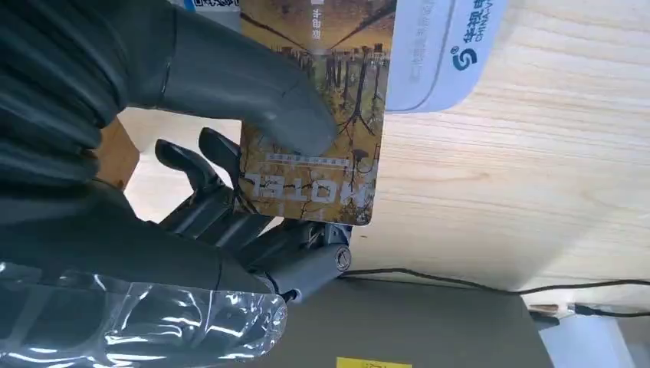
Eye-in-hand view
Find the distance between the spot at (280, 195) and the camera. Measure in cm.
The spot at (280, 195) sits about 12.8cm away.
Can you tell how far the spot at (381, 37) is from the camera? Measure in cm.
Somewhere near 12.3cm.
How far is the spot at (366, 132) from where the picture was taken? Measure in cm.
Depth: 12.3cm.
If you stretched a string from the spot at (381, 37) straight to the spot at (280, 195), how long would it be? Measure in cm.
Roughly 7.1cm in a straight line.
